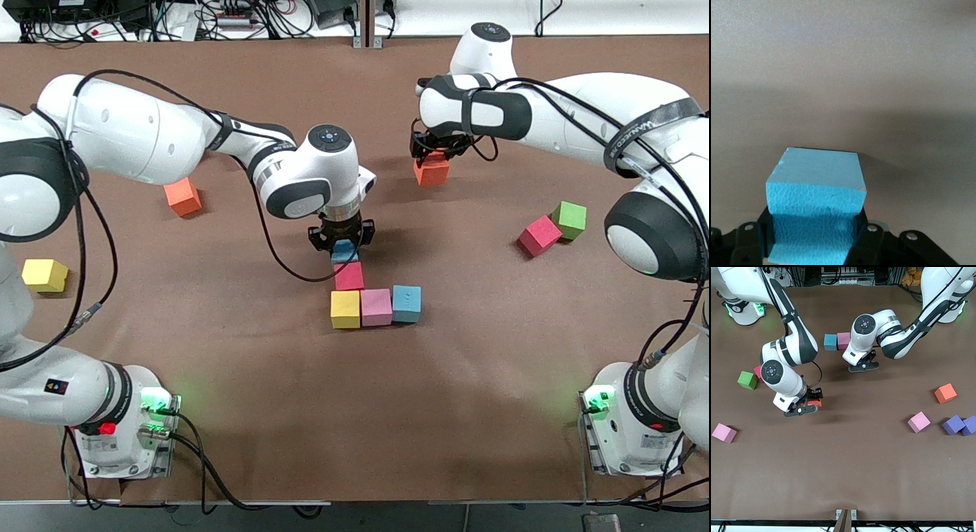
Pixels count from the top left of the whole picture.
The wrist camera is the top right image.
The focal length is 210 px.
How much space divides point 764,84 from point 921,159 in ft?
0.48

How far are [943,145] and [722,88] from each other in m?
0.19

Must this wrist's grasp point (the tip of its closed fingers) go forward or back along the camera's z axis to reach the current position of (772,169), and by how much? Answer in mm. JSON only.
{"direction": "forward", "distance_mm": 25}

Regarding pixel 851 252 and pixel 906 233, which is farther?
pixel 906 233

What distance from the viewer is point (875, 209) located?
0.670 feet

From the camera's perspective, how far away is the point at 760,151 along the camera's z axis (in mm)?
182

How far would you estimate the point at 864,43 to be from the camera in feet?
0.53

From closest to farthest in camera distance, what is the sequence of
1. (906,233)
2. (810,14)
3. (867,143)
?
(906,233), (810,14), (867,143)

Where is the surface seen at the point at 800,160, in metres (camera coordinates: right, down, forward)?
(-0.031, 0.020, 0.150)

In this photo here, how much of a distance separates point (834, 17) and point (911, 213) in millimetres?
184

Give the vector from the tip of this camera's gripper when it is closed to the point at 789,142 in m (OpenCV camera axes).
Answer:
(-0.026, -0.056, 0.019)

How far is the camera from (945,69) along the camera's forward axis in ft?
0.56

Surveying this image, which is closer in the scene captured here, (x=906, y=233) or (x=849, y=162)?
(x=906, y=233)

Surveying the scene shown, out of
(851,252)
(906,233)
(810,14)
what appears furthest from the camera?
(810,14)

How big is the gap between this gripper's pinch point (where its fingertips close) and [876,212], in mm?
69

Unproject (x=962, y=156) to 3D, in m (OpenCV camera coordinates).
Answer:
(0.104, 0.021, 0.193)

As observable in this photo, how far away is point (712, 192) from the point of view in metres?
0.19

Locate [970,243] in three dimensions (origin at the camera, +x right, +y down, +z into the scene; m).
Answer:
(0.127, 0.112, 0.221)

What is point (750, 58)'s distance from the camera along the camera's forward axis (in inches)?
6.31

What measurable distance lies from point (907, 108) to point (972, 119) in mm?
56

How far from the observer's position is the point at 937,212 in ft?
0.68

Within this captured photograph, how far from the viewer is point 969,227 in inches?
8.49

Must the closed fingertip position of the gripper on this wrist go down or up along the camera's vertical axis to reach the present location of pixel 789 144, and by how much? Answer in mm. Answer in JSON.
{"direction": "up", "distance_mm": 53}

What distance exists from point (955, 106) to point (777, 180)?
0.15 metres

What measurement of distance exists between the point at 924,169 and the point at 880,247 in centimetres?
11.2

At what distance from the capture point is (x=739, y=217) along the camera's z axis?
20.0 cm
